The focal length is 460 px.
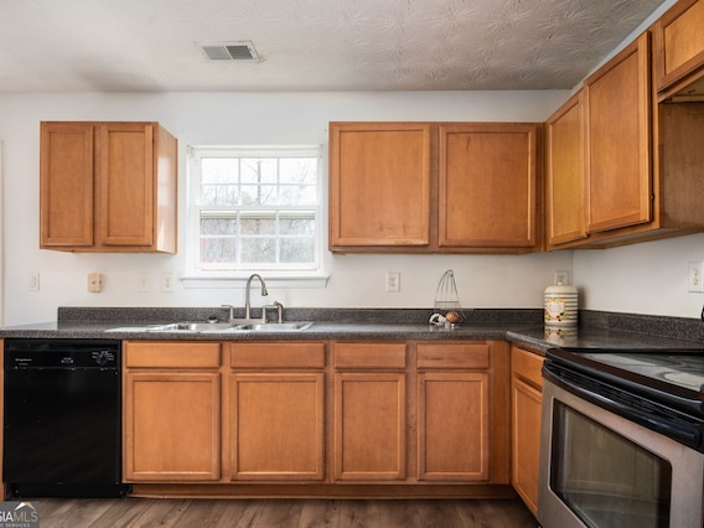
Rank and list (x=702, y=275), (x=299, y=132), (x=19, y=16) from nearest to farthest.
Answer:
(x=702, y=275) < (x=19, y=16) < (x=299, y=132)

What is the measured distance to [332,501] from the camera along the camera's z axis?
2415 millimetres

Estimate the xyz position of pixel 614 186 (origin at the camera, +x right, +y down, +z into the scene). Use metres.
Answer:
(1.11, -0.33, 1.93)

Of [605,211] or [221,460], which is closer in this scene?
[605,211]

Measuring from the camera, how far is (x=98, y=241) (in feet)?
8.96

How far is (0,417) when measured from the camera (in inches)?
93.8

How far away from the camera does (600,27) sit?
7.43 ft

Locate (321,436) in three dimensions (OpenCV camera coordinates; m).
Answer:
(-0.16, 0.90, 2.38)

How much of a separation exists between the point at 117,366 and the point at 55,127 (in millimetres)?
1483

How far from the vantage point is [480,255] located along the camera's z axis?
9.83 feet

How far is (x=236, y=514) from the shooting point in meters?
2.27

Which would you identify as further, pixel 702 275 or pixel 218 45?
pixel 218 45

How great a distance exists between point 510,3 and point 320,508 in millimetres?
2594

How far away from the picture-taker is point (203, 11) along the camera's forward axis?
7.11ft

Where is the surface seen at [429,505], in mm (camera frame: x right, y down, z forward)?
(404, 1255, 2384)

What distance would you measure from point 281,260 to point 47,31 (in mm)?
1758

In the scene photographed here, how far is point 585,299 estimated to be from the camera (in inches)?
111

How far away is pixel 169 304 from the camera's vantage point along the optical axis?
119 inches

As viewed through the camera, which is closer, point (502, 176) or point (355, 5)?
point (355, 5)

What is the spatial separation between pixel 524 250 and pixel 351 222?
3.46 feet

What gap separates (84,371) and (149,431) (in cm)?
46

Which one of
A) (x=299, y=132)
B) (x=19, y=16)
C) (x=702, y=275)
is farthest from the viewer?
(x=299, y=132)

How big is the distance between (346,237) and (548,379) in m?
1.37
